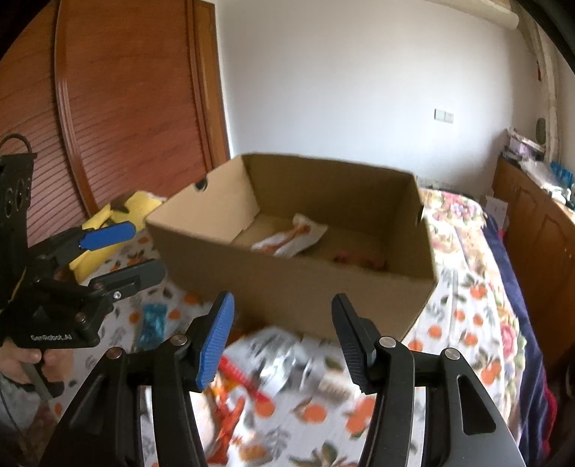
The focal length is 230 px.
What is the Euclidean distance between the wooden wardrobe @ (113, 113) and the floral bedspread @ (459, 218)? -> It comes to 151.7 cm.
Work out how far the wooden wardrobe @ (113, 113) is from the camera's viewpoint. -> Somewhere near 56.4 cm.
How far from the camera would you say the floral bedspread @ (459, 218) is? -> I'd estimate 86.5 cm.
